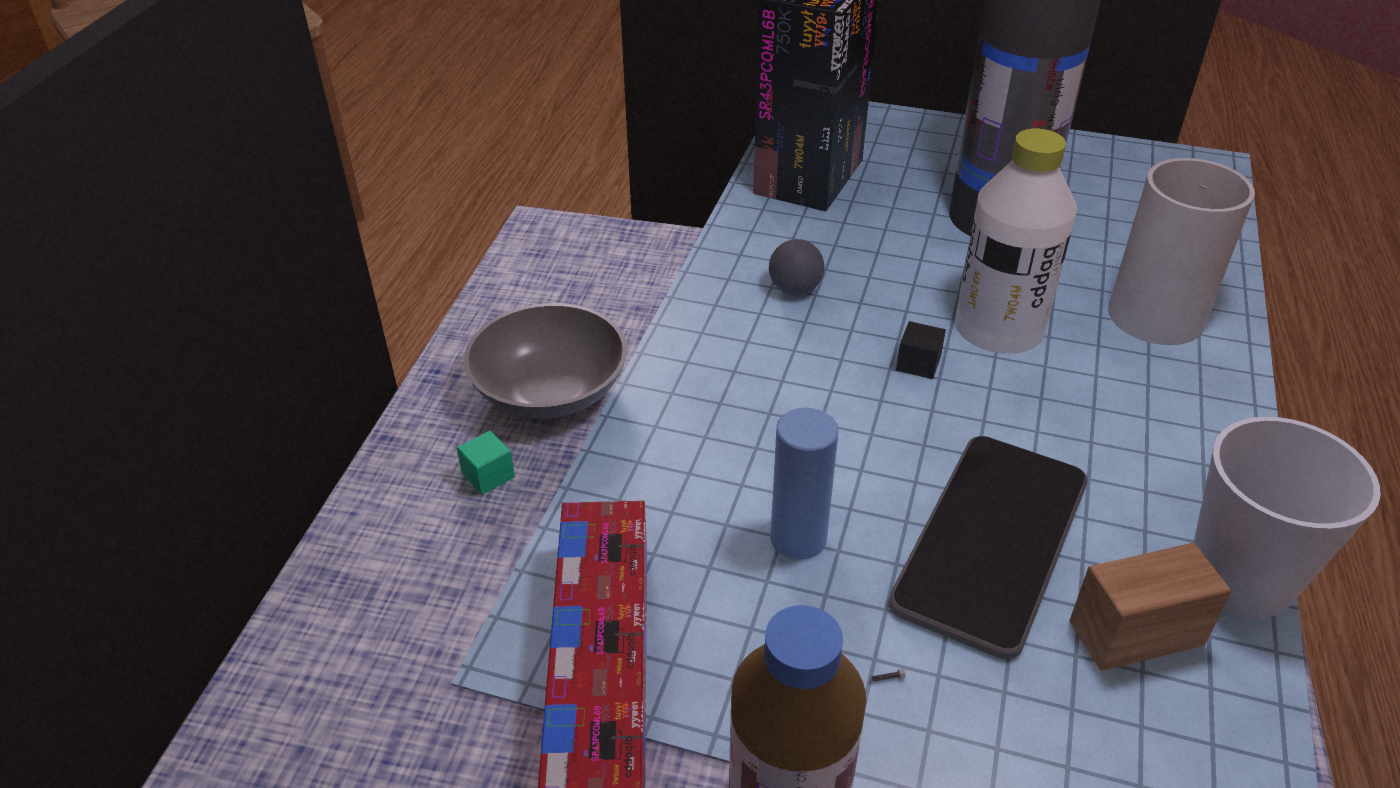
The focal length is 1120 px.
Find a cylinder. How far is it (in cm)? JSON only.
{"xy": [803, 482], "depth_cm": 58.3}
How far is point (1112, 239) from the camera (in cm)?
85.9
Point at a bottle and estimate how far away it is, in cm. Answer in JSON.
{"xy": [1017, 248], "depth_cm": 70.2}
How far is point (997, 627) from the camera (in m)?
0.580
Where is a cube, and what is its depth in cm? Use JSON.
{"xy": [486, 462], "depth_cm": 65.3}
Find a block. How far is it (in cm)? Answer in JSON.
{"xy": [920, 350], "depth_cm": 72.6}
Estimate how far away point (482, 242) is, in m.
2.454
